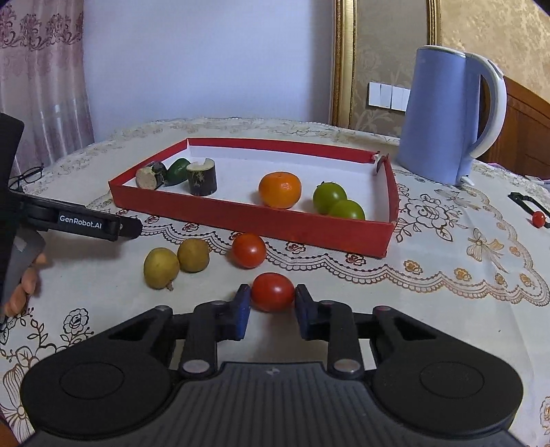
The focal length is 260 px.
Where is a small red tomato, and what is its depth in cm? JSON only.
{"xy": [272, 289], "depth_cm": 13.7}
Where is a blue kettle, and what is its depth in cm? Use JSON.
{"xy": [440, 145], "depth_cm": 32.8}
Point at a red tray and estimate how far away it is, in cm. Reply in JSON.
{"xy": [233, 208], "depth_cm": 21.8}
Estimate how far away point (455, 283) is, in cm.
17.4
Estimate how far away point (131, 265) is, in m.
0.195
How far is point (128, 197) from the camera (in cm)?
25.8
